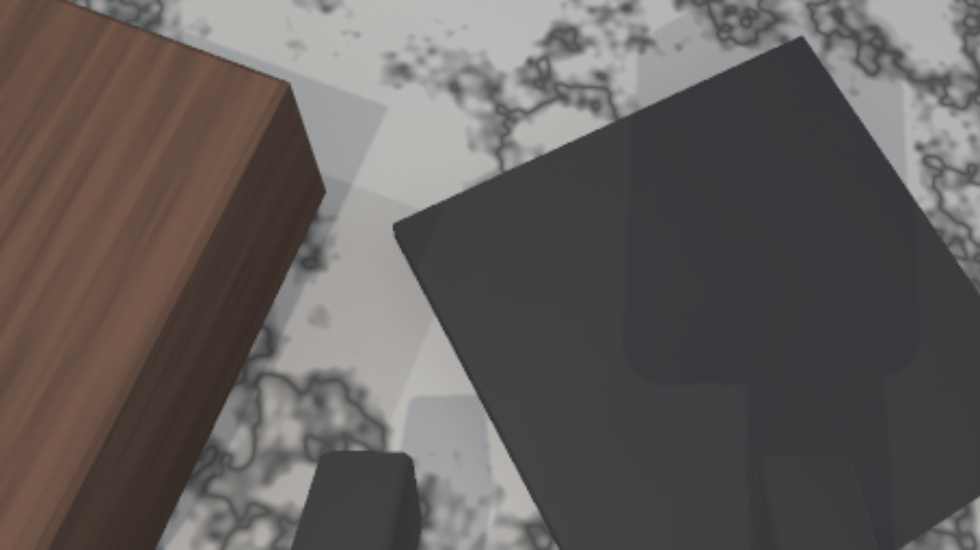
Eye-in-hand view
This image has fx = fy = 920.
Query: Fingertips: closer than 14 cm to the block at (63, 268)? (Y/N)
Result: Y
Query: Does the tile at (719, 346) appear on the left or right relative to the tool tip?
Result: right
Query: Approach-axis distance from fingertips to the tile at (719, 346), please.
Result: about 3.3 cm
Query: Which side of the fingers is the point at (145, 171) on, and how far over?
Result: left: 4.7 cm
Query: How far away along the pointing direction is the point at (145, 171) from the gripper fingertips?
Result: about 1.8 cm
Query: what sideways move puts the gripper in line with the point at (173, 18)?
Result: left: 6.4 cm
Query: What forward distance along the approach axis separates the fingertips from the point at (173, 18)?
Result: about 7.0 cm
